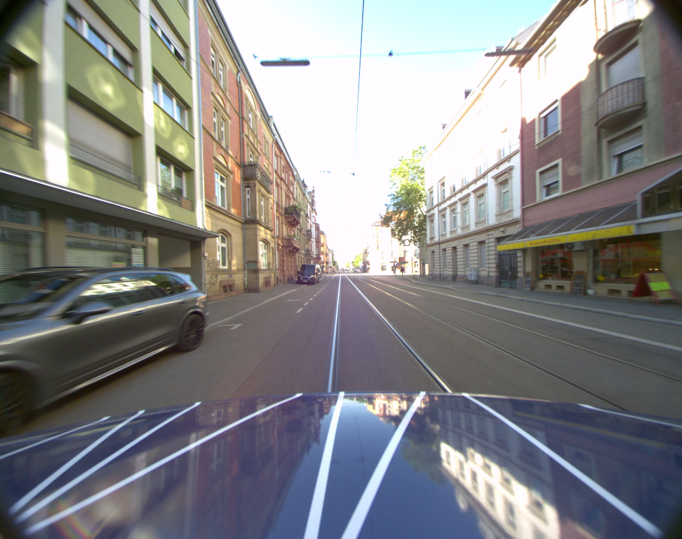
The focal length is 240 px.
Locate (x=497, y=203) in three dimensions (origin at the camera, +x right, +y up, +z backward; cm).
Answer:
(1076, 473, -1664)

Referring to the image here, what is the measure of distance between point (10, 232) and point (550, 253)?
65.1ft

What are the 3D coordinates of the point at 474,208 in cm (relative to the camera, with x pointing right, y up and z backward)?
(1088, 522, -1972)

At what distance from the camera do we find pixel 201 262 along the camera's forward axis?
11.7 meters

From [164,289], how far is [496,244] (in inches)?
751

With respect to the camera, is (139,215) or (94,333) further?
(139,215)

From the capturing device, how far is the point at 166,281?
4683 mm

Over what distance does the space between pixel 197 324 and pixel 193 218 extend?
25.8ft

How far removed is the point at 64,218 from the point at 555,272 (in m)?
20.8

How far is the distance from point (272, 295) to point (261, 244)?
5438mm

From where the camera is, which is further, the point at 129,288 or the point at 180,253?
the point at 180,253

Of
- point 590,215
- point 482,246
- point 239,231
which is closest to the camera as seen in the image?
point 590,215

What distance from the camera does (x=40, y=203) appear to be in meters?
5.28

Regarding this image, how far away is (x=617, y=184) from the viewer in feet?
31.2

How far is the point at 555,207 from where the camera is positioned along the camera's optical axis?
12.3 m

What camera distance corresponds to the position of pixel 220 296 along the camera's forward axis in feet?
43.7

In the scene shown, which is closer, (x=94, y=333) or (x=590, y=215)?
(x=94, y=333)

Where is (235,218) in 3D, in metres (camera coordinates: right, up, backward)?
(-6.91, 3.42, -15.40)

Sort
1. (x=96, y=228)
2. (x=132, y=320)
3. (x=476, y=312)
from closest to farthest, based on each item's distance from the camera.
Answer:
(x=132, y=320)
(x=96, y=228)
(x=476, y=312)

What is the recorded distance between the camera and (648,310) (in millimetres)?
7662

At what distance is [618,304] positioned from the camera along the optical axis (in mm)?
8900

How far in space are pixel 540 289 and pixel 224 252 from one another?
18837mm

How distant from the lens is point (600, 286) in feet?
34.6
